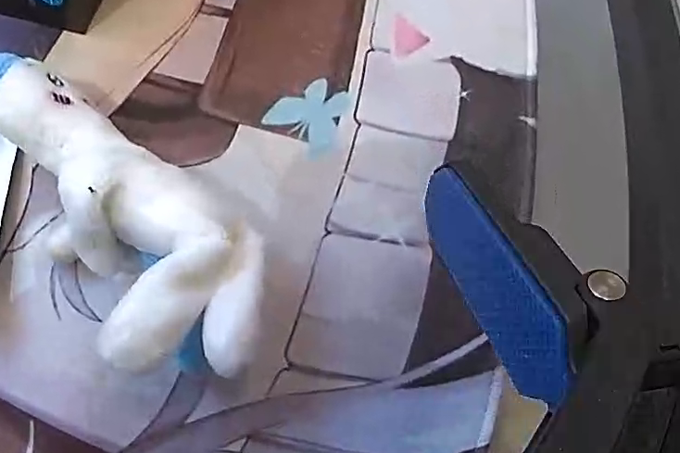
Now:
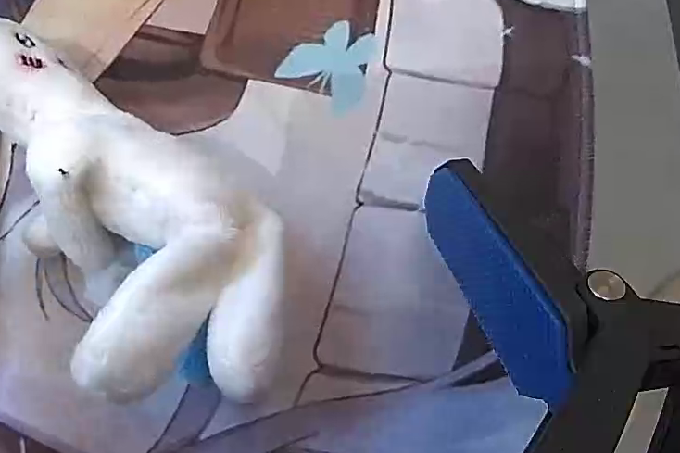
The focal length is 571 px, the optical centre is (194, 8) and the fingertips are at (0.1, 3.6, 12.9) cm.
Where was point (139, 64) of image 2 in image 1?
[144, 105]
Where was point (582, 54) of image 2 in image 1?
[529, 115]
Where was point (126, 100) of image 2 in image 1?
[136, 135]
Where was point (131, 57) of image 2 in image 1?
[137, 99]
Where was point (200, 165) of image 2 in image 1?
[201, 190]
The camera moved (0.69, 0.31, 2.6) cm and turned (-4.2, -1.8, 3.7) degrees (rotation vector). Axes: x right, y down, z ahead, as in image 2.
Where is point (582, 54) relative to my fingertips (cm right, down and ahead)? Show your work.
In image 1: (529, 115)
Lens distortion: too large to triangulate
Depth by eye ≈ 13.6 cm
Right of the camera ≈ 11.2 cm
Down from the camera ≈ 1.3 cm
Offset = (right, down, depth) - fingertips = (11.2, 1.3, 13.6) - (0.1, 3.6, 12.9) = (11.1, -2.3, 0.7) cm
Is that point where the fingertips would close? no
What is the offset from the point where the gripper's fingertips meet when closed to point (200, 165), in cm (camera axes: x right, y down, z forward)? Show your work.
In image 1: (201, 190)
Lens distortion: small
With the camera's turn undone = (201, 190) rotated by (4.2, 1.8, -3.7) degrees = (229, 144)
Parallax in x = 229 - 200 = 29 px
Pixels from centre = 229 - 194 = 35 px
Depth = (focal length × move right - pixels from centre × move ahead) / parallax = (571 × 0.69 - 35 × 2.6) / 29 = (393.99 - 91) / 29 = 302.99 / 29 = 10.4 cm
Right of the camera = (x - centre x) × depth / focal length = (200 - 194) × 10.4 / 571 = 0.1 cm
Down from the camera = (y - centre y) × depth / focal length = (165 - 8) × 10.4 / 571 = 2.9 cm
Offset = (right, down, depth) - fingertips = (0.1, 2.9, 10.4) - (0.1, 3.6, 12.9) = (0.0, -0.7, -2.5) cm
Is that point where the fingertips would close? maybe
